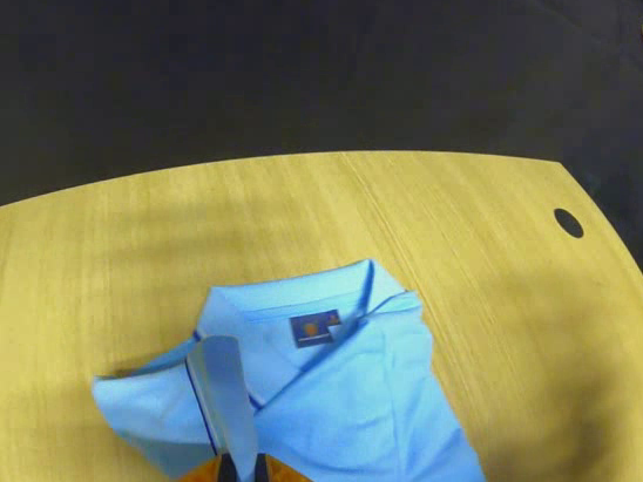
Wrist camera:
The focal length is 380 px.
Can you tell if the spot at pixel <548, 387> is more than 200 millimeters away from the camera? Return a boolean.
True
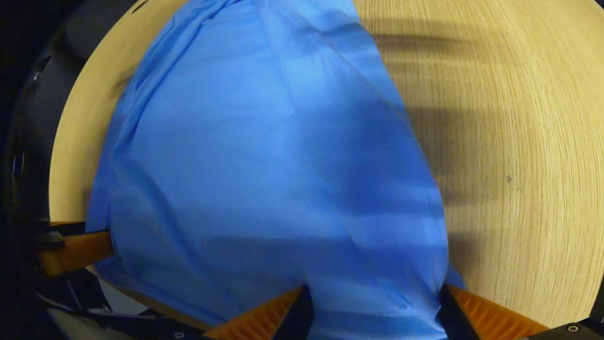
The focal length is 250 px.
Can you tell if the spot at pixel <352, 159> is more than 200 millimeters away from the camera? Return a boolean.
False
